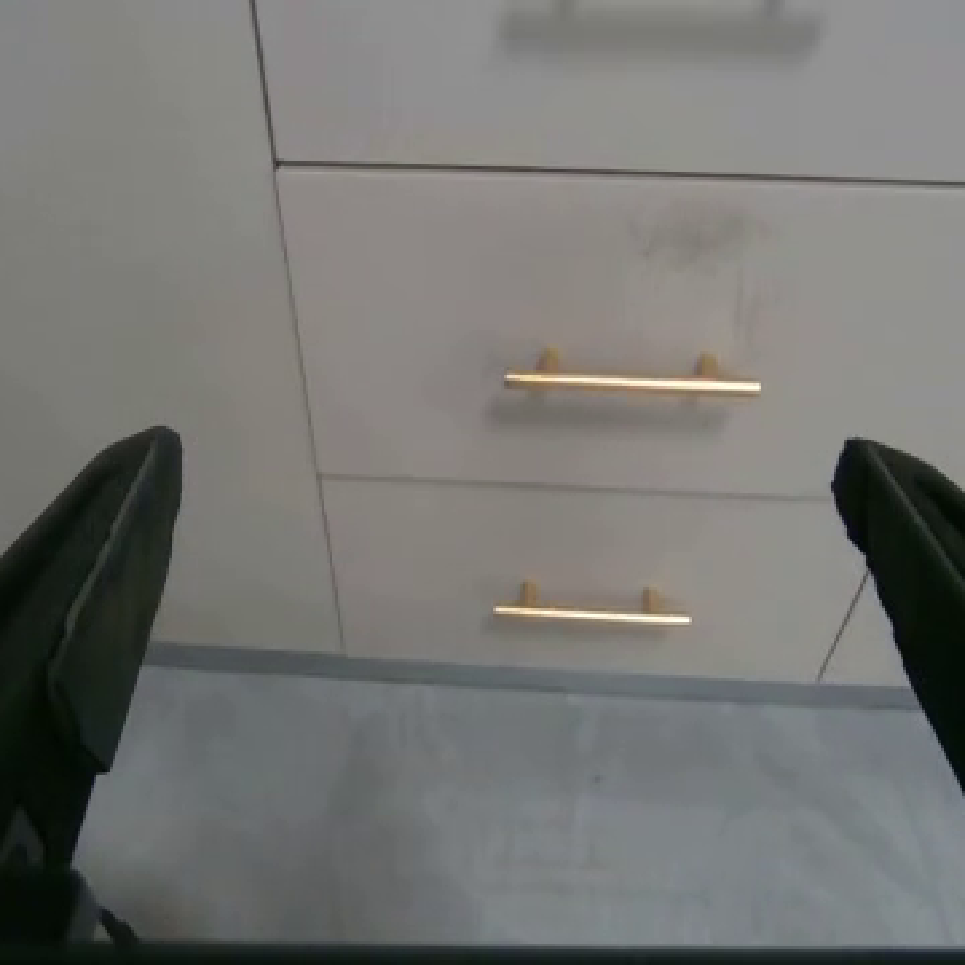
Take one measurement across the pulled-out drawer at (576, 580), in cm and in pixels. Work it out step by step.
Real size: about 38.2 cm
Opposite edges: (337, 568), (854, 594)
Size in the image = sqrt((854 - 337)^2 + (594 - 568)^2) = 518 px
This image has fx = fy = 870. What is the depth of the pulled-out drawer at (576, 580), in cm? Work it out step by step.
Depth = focal length * real size / size in the image = 870 * 38.2 / 518 = 64.2 cm
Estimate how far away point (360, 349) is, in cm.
52.2
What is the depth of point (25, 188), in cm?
46.5
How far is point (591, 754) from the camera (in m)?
0.78
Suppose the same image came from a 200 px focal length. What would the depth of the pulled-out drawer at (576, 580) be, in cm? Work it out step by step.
Depth = focal length * real size / size in the image = 200 * 38.2 / 518 = 14.7 cm
